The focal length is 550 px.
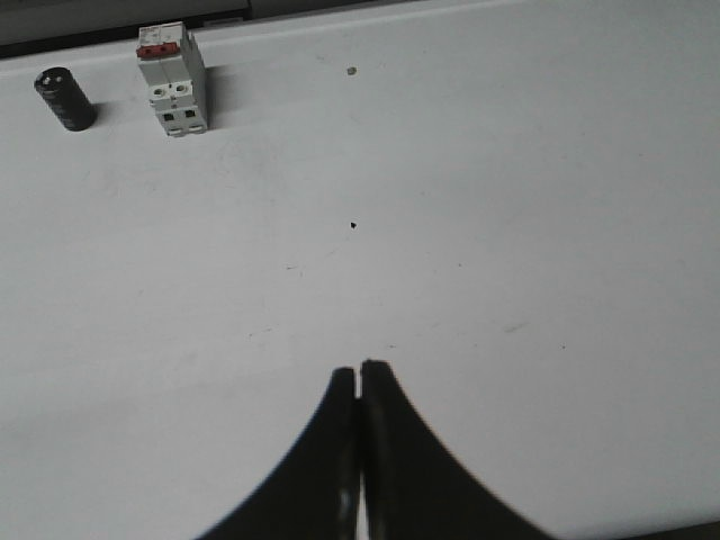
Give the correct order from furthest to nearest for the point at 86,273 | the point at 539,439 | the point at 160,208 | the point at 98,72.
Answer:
the point at 98,72 → the point at 160,208 → the point at 86,273 → the point at 539,439

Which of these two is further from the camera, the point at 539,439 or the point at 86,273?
the point at 86,273

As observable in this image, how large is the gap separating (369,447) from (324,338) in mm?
286

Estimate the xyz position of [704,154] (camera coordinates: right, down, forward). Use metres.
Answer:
(0.268, -0.079, 0.431)

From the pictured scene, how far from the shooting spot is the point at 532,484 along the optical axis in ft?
1.044

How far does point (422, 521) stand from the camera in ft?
0.205

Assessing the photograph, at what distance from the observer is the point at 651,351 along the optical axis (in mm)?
354

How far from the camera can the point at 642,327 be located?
14.25 inches

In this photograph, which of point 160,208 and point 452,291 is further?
point 160,208

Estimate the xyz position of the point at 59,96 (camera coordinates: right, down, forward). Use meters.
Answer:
(-0.241, -0.130, 0.452)

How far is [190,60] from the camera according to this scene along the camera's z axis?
0.451m

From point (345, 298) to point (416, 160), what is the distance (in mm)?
134

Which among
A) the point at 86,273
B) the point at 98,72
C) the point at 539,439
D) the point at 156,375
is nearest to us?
the point at 539,439

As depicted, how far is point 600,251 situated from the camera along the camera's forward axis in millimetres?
393

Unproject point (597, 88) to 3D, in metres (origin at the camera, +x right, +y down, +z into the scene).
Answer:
(0.205, -0.143, 0.473)

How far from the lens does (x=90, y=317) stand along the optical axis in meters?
0.393

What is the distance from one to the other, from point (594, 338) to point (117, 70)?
46.9cm

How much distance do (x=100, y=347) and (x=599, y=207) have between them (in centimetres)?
36.8

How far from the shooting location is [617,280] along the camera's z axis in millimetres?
380

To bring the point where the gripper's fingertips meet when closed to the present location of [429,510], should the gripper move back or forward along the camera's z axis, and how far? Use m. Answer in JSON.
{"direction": "back", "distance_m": 0.051}

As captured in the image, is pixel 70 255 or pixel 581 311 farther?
pixel 70 255

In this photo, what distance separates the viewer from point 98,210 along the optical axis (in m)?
0.441

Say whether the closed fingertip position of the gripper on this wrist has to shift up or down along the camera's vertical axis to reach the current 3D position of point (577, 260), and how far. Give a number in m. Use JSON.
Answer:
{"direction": "up", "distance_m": 0.030}

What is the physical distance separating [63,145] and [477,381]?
0.392 meters

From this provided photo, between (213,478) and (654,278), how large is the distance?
1.030 ft

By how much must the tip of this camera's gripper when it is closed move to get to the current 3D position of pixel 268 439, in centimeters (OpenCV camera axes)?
(-5.7, 8.0, 22.5)

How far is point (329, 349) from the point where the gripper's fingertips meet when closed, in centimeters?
25.5
